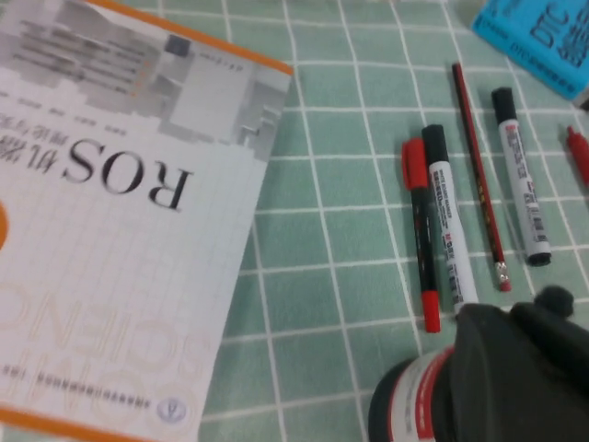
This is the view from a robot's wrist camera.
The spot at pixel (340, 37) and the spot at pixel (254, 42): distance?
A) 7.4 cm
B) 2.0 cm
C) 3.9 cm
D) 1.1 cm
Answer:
A
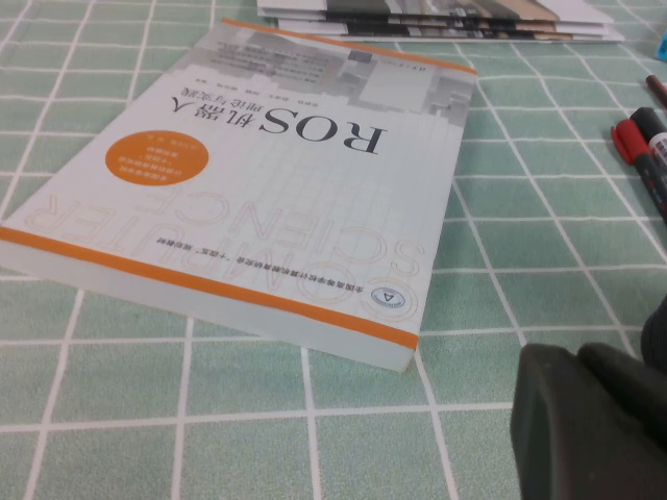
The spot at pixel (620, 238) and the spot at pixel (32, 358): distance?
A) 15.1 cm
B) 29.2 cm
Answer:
B
